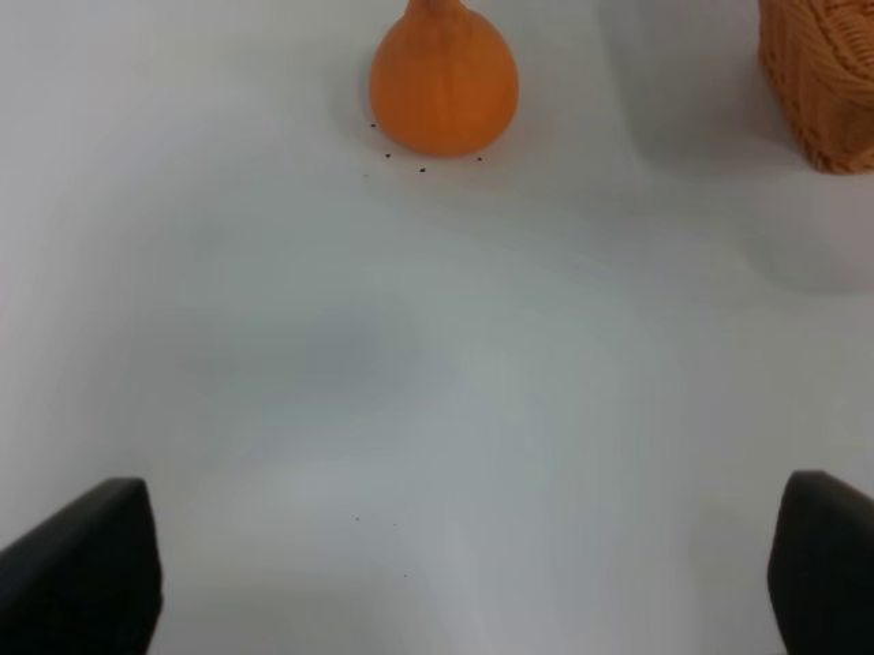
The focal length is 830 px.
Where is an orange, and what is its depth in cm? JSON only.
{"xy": [445, 85], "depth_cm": 43.5}
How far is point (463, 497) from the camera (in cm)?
36.9
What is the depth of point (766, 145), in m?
0.473
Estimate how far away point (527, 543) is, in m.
0.357
